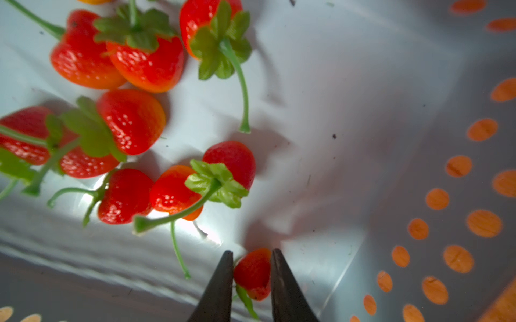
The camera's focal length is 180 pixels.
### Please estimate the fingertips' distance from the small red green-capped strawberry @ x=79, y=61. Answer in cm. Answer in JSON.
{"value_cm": 11.2}

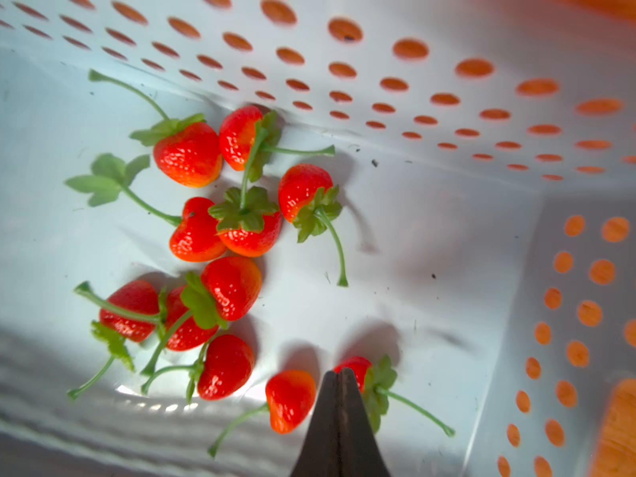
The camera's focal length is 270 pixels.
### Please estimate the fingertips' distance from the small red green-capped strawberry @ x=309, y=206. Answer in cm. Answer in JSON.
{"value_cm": 6.6}

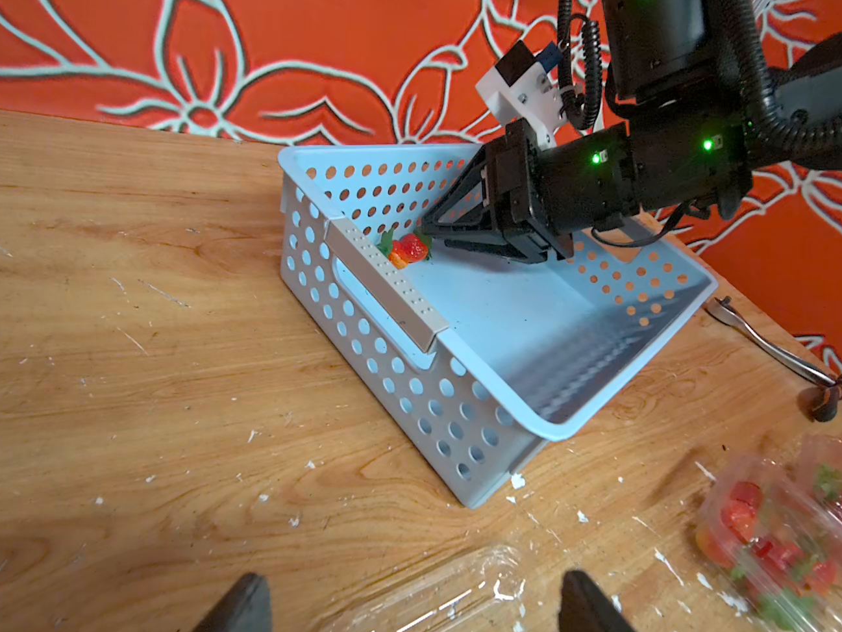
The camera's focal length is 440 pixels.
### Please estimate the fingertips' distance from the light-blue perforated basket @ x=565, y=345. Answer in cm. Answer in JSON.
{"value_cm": 30.2}

